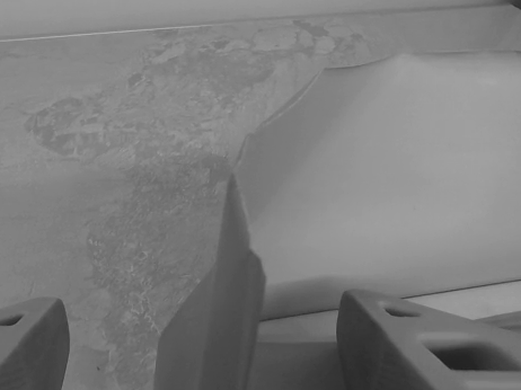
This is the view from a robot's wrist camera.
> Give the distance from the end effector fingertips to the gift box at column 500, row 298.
Around 3 inches.
